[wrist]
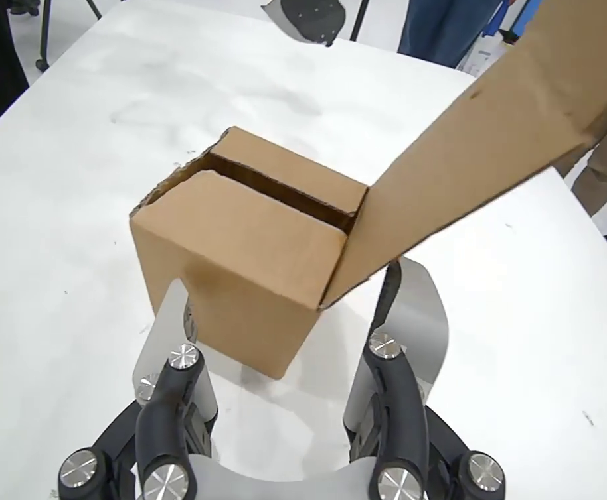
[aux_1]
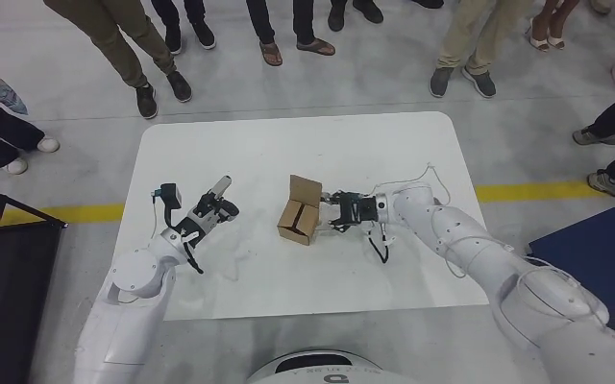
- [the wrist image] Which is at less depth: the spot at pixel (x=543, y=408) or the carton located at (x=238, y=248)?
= carton located at (x=238, y=248)
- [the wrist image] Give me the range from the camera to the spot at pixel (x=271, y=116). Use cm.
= 33
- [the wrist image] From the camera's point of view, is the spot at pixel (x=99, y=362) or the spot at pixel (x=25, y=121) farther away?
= spot at pixel (x=25, y=121)
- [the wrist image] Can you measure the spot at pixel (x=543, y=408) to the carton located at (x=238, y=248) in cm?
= 22
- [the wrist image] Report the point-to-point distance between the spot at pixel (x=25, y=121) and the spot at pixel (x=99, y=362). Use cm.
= 23
